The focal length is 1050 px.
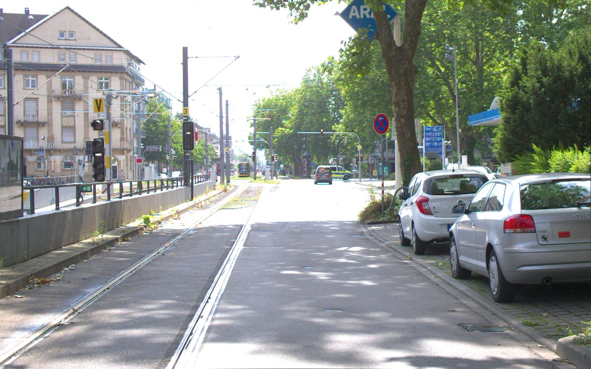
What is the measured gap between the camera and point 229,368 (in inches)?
320

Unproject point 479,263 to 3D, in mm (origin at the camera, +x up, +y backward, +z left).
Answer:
(-1052, -13439, -2366)

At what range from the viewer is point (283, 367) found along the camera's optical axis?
814 centimetres

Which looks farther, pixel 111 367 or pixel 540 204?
pixel 540 204

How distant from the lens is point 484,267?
42.7 ft

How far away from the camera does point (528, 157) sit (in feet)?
140

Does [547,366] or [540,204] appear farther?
[540,204]

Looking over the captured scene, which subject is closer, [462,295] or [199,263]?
[462,295]

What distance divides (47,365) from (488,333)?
414cm

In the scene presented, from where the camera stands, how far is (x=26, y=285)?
43.4 ft

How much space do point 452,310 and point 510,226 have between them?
1.12 metres

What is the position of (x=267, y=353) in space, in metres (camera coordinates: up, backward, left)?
(-1.42, -8.74, 0.21)

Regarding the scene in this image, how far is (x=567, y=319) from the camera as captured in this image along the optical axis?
1062 cm

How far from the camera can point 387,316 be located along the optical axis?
36.2 feet

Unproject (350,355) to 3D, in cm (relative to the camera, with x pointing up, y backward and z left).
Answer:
(-143, -868, -47)

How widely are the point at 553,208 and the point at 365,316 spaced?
7.90 feet

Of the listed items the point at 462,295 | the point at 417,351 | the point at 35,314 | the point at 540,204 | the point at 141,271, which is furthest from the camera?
the point at 141,271

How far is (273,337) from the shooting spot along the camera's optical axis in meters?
9.51

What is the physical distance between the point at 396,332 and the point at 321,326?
0.73m

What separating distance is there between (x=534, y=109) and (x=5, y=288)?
105ft

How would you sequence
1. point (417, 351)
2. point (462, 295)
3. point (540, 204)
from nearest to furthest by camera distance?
point (417, 351), point (540, 204), point (462, 295)

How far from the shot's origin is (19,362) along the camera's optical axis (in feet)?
27.7

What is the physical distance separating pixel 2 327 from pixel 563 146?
3302 cm
